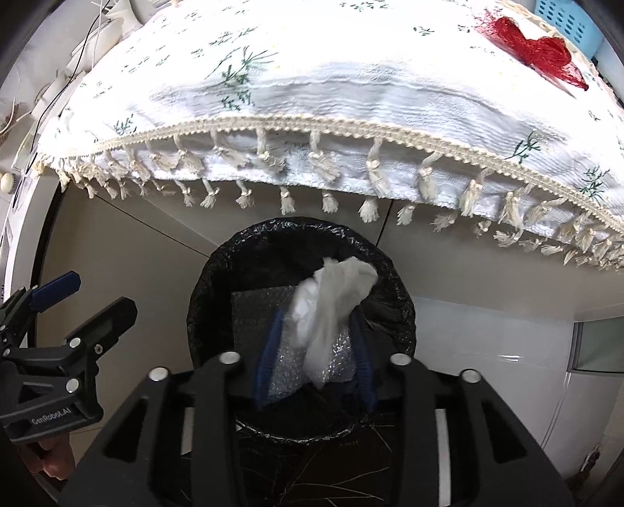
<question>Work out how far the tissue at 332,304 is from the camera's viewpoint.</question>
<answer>Around 0.109 m</answer>
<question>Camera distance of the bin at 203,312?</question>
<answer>Around 0.291 m</answer>
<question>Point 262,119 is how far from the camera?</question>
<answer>Around 0.104 m</answer>
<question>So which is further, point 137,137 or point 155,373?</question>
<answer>Point 137,137</answer>
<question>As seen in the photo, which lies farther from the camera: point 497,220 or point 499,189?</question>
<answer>Point 497,220</answer>
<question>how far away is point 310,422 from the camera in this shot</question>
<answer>Around 0.254 m</answer>
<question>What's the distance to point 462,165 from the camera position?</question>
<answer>Around 0.101 m</answer>
